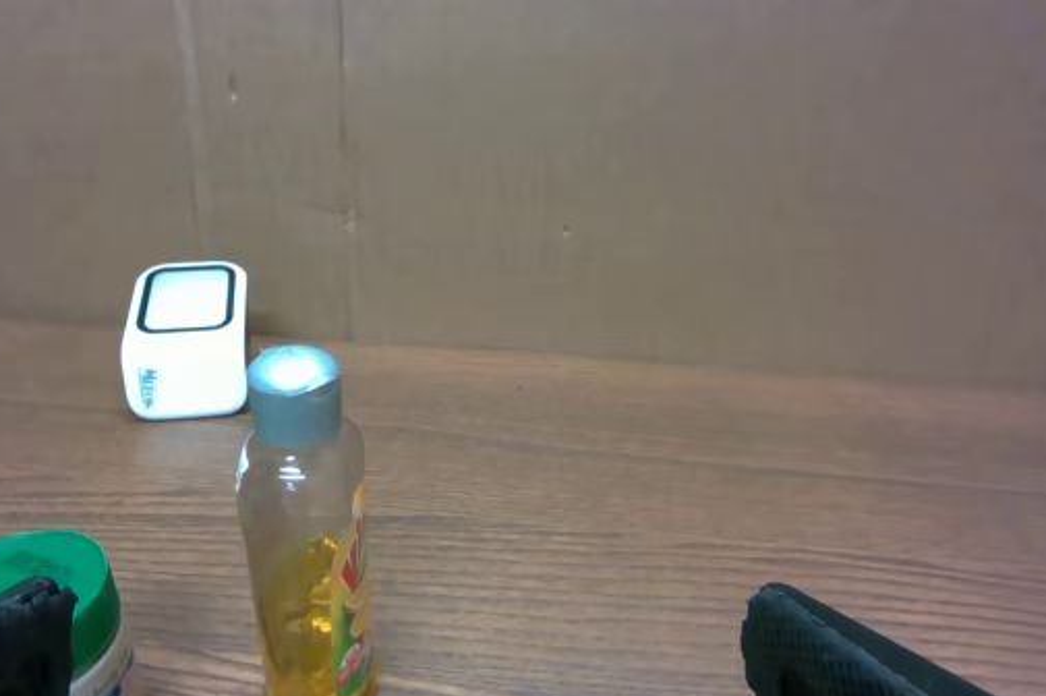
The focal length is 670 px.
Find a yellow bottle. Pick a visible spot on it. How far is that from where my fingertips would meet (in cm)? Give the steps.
Where the fingertips would meet: at (423, 616), depth ~ 9.5 cm
Yellow bottle: at (303, 458), depth ~ 22.5 cm
Ahead = object depth - fingertip depth = 22.5 - 9.5 = 13.0 cm
Right of the fingertips ~ -4.0 cm
Down from the fingertips ~ -0.5 cm
Straight-line distance = sqrt(ahead**2 + right**2 + down**2) = sqrt(13.0**2 + (-4.0)**2 + (-0.5)**2) = 13.6 cm
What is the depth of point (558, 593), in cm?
35.2
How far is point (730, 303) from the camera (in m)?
0.583
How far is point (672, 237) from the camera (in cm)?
56.8
